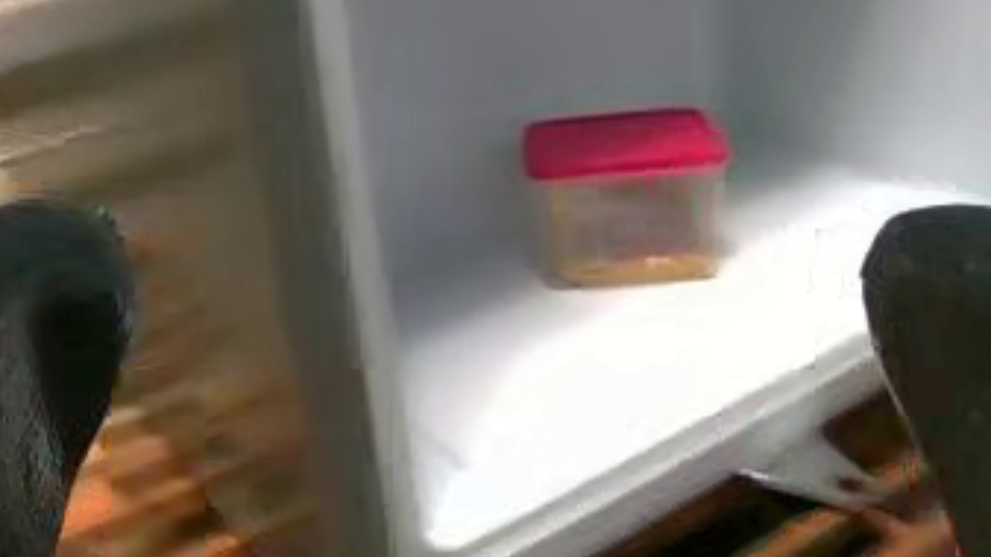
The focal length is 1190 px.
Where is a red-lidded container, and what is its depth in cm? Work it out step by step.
Position in the image: (631, 180)
Opposite edges: (541, 205), (723, 190)
Size in pixels = √((723 − 541)² + (205 − 190)²) = 183 px
Real size ≈ 8.3 cm
Distance from the camera = focal length × real size / size in pixels = 1190 × 8.3 / 183 = 54.0 cm
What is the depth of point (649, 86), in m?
0.67
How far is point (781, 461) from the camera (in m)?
0.49
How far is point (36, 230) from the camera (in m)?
0.09
